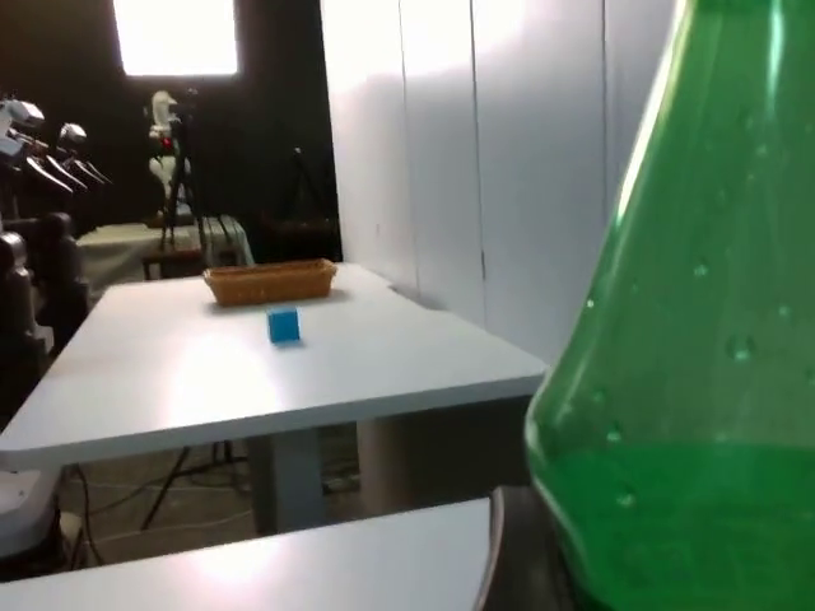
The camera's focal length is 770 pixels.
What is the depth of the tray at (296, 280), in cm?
174.0
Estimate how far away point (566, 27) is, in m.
0.940
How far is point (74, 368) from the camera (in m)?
1.203
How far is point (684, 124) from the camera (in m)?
0.087
